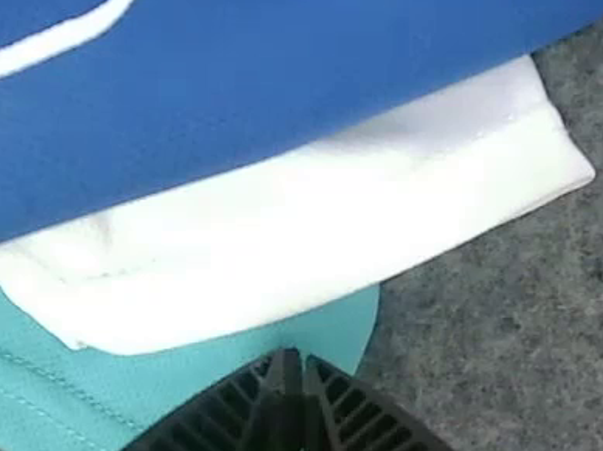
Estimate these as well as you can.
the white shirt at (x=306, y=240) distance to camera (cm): 13.1
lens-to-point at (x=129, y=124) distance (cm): 12.2
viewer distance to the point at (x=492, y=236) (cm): 13.7
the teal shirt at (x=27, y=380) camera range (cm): 13.8
